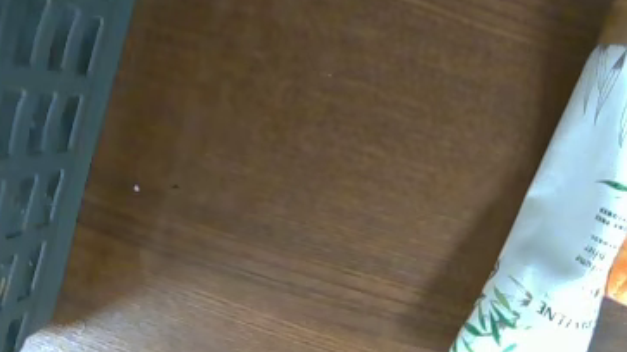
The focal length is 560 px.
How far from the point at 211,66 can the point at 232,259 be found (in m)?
0.104

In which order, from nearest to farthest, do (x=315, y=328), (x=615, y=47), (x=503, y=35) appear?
(x=615, y=47) < (x=503, y=35) < (x=315, y=328)

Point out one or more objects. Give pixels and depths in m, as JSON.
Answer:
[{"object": "smooth brown-capped tube", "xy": [586, 225], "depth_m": 0.236}]

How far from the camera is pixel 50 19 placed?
23.0 centimetres

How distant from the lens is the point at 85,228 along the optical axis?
0.323m

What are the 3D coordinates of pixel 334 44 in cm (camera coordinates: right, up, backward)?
(1.1, 6.8, -29.2)

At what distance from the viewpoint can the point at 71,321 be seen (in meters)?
0.327

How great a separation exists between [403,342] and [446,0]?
17.8 centimetres

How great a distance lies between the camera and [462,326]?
11.25 inches

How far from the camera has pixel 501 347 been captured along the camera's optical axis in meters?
0.252

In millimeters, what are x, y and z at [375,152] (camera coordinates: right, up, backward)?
(33, 12, -291)

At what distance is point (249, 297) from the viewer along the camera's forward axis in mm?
307

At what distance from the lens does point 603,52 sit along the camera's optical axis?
0.777ft

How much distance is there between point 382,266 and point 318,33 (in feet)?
0.414

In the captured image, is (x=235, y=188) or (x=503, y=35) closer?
(x=503, y=35)

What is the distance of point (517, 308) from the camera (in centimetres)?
25.0

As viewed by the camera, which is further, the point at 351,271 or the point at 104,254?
the point at 104,254

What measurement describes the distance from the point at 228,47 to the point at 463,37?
12.2 centimetres
